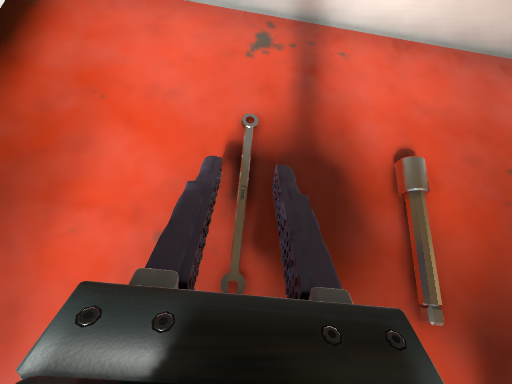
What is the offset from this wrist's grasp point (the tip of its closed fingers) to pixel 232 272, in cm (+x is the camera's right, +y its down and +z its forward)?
(-1.1, 6.9, 0.5)

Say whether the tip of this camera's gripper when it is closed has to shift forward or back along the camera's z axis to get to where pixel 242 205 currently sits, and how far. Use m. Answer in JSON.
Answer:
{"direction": "forward", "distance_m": 0.022}

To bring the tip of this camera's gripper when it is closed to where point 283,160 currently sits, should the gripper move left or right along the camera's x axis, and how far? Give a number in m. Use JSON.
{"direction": "right", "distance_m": 0.029}

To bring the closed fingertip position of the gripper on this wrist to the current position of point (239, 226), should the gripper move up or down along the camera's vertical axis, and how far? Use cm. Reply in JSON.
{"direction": "down", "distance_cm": 3.9}

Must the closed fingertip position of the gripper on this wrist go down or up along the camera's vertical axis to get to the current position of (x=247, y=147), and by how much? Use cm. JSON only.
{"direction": "up", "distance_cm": 2.3}

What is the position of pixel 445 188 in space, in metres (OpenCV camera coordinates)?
(0.168, -0.003, 0.222)

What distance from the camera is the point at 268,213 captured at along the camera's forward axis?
0.637 feet

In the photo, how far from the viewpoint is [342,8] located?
10.44 inches

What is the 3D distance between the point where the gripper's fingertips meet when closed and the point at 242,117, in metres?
0.070

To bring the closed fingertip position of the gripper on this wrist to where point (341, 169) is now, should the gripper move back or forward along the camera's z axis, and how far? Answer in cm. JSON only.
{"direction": "forward", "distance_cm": 4.8}

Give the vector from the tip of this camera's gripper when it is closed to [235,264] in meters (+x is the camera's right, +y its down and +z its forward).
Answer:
(-0.009, 0.064, 0.007)

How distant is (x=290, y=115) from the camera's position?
227mm

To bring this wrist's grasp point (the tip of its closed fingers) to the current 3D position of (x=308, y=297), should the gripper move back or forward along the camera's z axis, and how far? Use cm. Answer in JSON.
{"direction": "back", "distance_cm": 8.8}

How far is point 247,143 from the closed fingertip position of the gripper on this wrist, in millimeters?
49

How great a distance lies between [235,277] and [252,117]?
132 millimetres

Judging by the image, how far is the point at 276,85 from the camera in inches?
9.33

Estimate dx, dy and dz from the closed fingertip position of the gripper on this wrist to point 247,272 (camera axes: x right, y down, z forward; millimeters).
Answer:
(-1, 71, 10)

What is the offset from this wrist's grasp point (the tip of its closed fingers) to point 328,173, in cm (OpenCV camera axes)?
(6.7, -0.2, 4.5)
